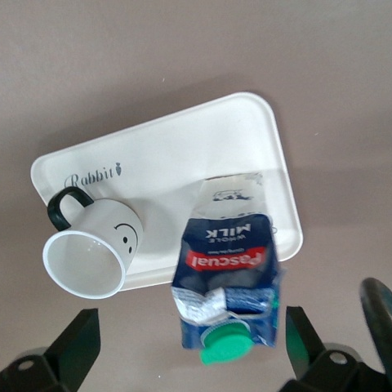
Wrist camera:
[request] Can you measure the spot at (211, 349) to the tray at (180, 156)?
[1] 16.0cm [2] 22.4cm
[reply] [2] 22.4cm
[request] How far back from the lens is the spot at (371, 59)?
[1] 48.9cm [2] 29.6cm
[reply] [2] 29.6cm
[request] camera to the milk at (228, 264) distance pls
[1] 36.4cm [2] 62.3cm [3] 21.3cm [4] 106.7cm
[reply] [3] 21.3cm
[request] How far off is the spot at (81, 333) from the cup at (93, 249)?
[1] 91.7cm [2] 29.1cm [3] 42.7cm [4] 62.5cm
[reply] [2] 29.1cm
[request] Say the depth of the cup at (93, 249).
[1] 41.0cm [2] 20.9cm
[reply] [1] 41.0cm
